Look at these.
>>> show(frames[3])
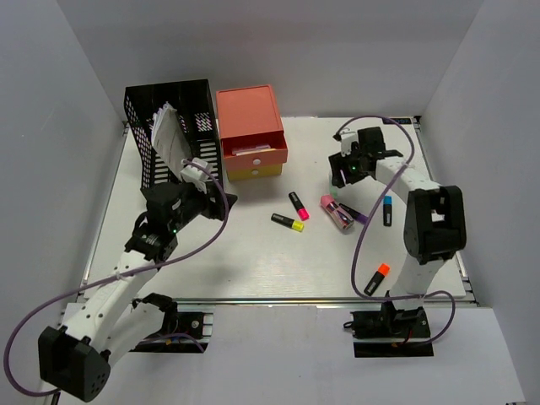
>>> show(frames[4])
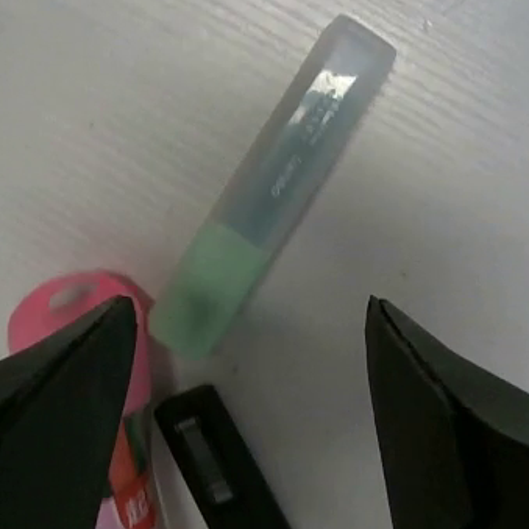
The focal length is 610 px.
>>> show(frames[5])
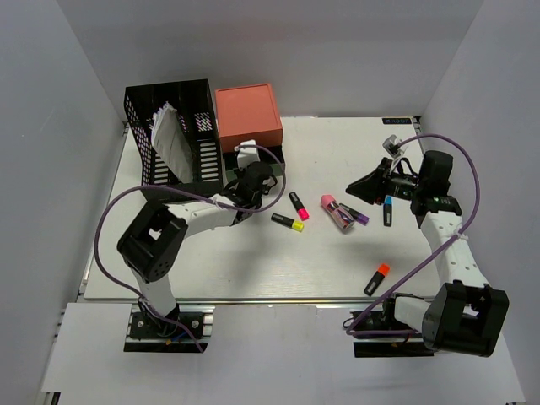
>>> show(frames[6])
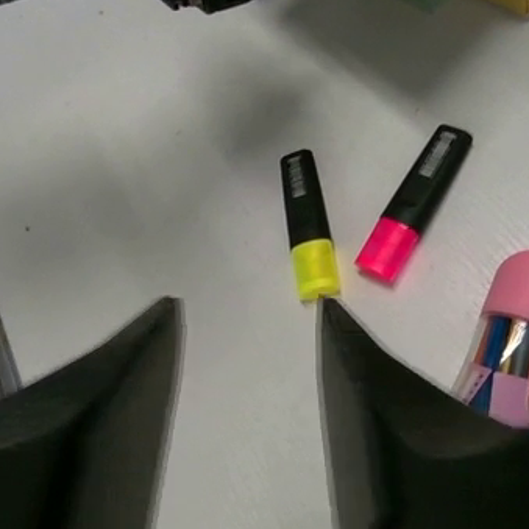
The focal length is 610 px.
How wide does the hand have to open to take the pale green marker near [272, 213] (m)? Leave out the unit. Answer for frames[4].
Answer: 0.025
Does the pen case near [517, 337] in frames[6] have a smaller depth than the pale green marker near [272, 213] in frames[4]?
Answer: No.
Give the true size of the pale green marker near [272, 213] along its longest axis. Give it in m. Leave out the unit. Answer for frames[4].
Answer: 0.117
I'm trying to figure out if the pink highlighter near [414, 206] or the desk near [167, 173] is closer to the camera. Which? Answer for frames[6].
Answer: pink highlighter
